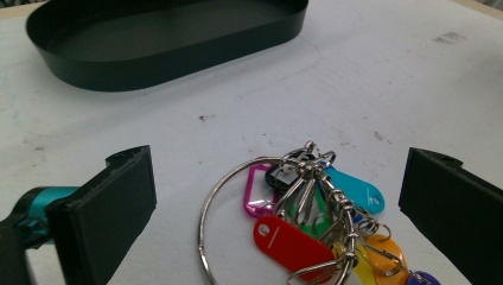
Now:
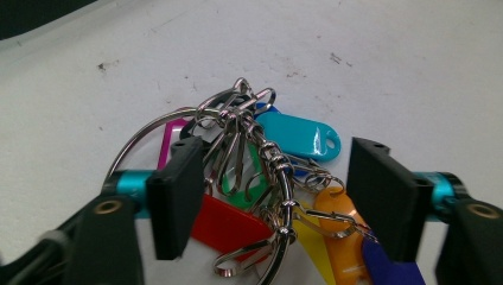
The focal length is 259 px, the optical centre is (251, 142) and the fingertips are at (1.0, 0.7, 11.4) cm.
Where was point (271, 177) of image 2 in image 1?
[336, 216]
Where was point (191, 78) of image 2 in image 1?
[268, 136]
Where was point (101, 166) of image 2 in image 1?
[200, 191]
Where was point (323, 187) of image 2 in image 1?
[372, 232]
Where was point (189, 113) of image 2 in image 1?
[268, 161]
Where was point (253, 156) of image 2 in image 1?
[318, 200]
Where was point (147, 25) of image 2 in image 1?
[235, 92]
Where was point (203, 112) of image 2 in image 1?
[286, 161]
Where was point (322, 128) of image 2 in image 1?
[370, 188]
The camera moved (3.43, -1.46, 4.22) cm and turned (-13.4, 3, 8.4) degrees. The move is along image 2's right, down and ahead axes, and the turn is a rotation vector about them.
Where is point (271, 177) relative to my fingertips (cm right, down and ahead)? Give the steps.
Same point in image 1: (336, 216)
Lens distortion: small
Corrected for the turn = (336, 216) rotated by (13.4, -3, -8.4) degrees = (324, 142)
Disparity in x = 324 - 271 = 53 px
Pixels from centre = 324 - 251 = 73 px
Depth = (focal length · move right - pixels from centre · move ahead) / disparity = (259 · 3.43 - 73 · 4.22) / 53 = (888.37 - 308.06) / 53 = 580.31 / 53 = 10.9 cm
Right of the camera = (x - centre x) · depth / focal length = (271 - 251) · 10.9 / 259 = 0.8 cm
Down from the camera = (y - centre y) · depth / focal length = (177 - 142) · 10.9 / 259 = 1.5 cm
Offset = (right, down, depth) - fingertips = (0.8, 1.5, 10.9) - (1.0, 0.7, 11.4) = (-0.2, 0.8, -0.5) cm
Is that point where the fingertips would close? yes
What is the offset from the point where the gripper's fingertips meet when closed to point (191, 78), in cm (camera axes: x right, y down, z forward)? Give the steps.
Same point in image 1: (268, 136)
Lens distortion: small
Corrected for the turn = (268, 136) rotated by (13.4, -3, -8.4) degrees = (249, 73)
Disparity in x = 249 - 191 = 58 px
Pixels from centre = 249 - 251 = -2 px
Depth = (focal length · move right - pixels from centre · move ahead) / disparity = (259 · 3.43 - (-2) · 4.22) / 58 = (888.37 - (-8.44)) / 58 = 896.81 / 58 = 15.5 cm
Right of the camera = (x - centre x) · depth / focal length = (191 - 251) · 15.5 / 259 = -3.6 cm
Down from the camera = (y - centre y) · depth / focal length = (78 - 142) · 15.5 / 259 = -3.8 cm
Offset = (right, down, depth) - fingertips = (-3.6, -3.8, 15.5) - (1.0, 0.7, 11.4) = (-4.6, -4.5, 4.1) cm
Is that point where the fingertips would close? no
